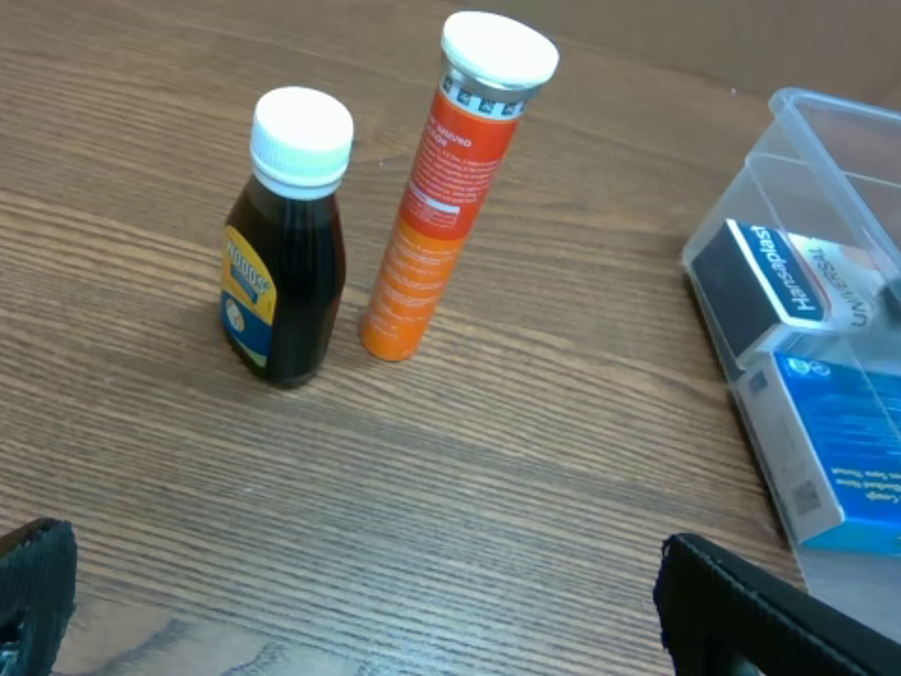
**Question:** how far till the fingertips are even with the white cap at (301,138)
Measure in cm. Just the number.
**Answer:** 10.9

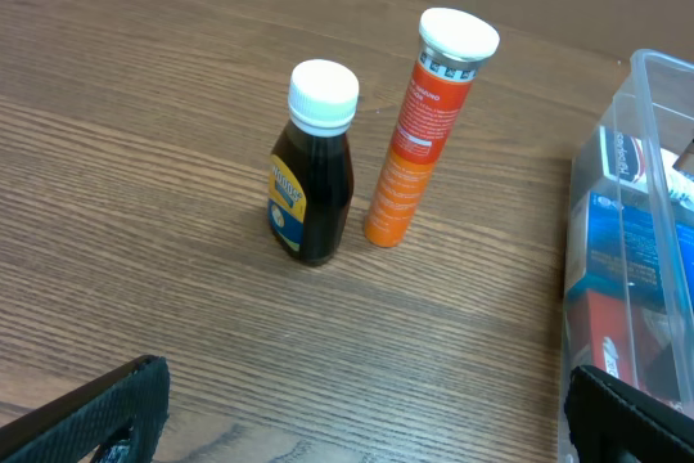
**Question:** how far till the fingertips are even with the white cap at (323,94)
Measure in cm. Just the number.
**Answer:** 10.9

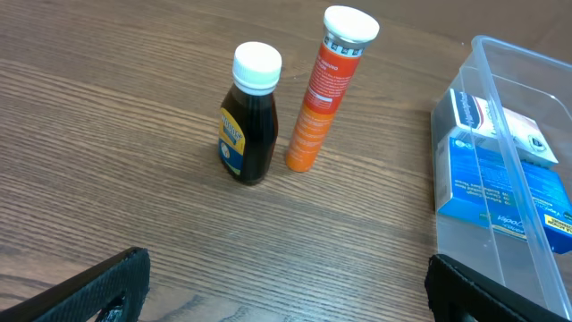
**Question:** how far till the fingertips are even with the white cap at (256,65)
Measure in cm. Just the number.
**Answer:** 10.9

